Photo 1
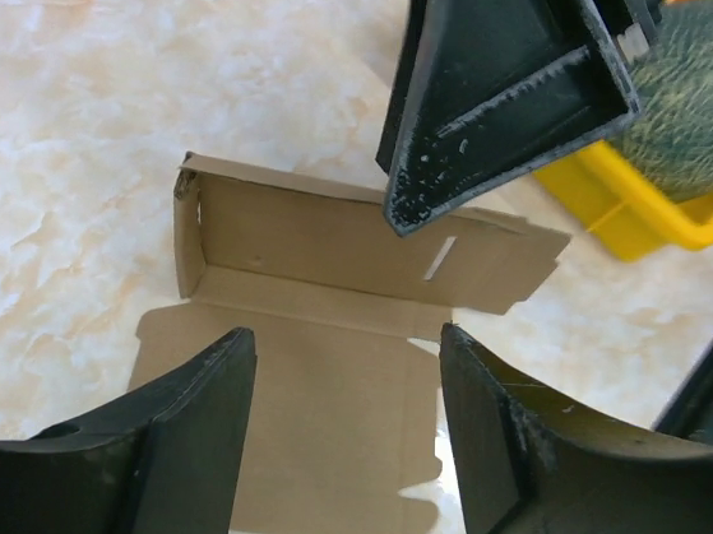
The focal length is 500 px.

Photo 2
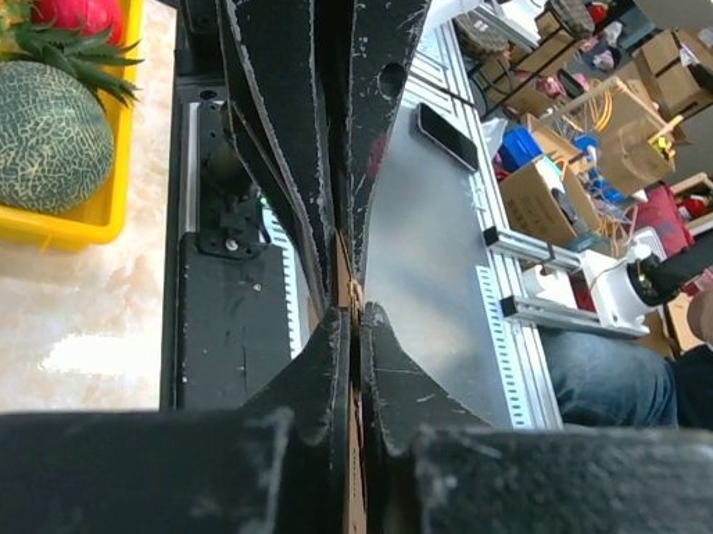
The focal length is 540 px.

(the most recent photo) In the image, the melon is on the left.
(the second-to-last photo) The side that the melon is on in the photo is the right.
